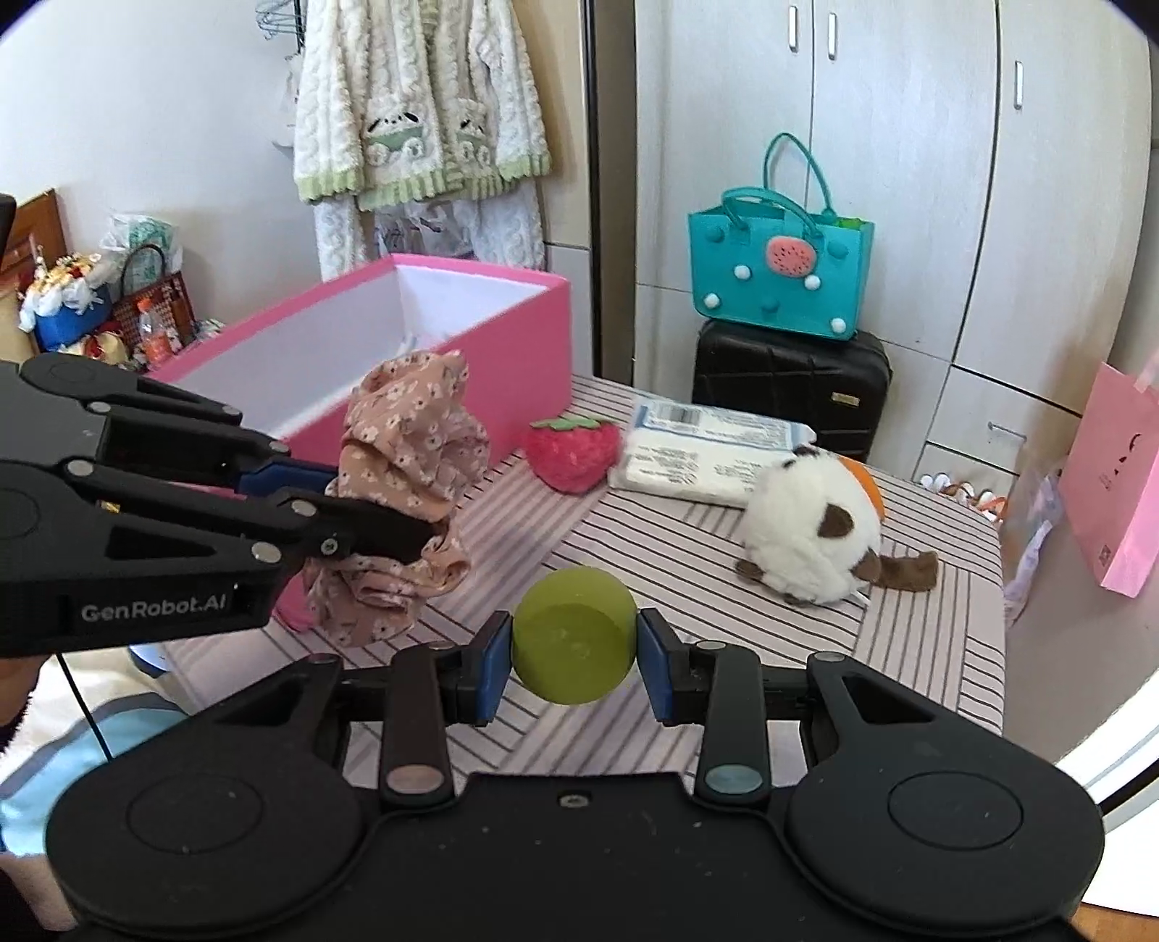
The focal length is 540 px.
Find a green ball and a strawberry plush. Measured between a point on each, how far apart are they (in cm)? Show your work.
Green ball: pixel (574, 636), depth ≈ 14.8 cm
Strawberry plush: pixel (573, 453), depth ≈ 32.9 cm
Offset in the image plane ≈ 6.7 cm
Depth offset = 32.9 - 14.8 = 18.1 cm
Total distance = sqrt(offset in the image plane^2 + depth offset^2) = sqrt(6.7^2 + 18.1^2) = 19.3 cm
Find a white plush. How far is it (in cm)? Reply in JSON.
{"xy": [816, 522], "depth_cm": 23.6}
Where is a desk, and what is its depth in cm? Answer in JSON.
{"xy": [928, 653], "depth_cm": 24.1}
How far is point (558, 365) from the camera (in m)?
0.389
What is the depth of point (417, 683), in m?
0.090
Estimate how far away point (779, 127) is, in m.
0.739
